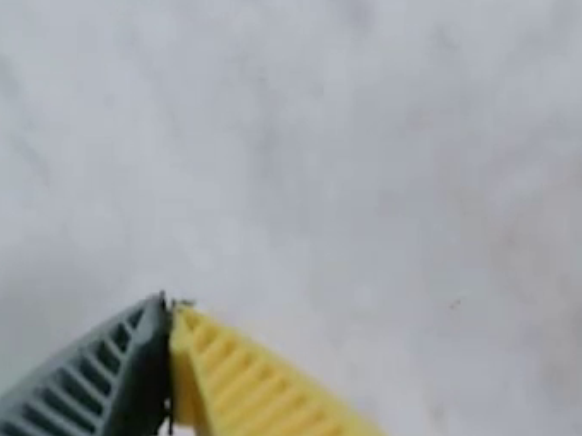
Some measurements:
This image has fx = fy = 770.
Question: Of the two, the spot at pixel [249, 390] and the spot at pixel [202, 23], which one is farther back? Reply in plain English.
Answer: Looks like the spot at pixel [202, 23].

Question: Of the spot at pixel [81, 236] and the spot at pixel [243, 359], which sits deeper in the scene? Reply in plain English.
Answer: the spot at pixel [81, 236]

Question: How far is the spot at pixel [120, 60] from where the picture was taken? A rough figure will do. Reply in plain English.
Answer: I'd estimate 18 cm.

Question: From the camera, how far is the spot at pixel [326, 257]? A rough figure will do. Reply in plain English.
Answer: Somewhere near 17 cm.

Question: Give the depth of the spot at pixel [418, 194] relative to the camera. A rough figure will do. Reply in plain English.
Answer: The camera is 17 cm from the spot at pixel [418, 194].

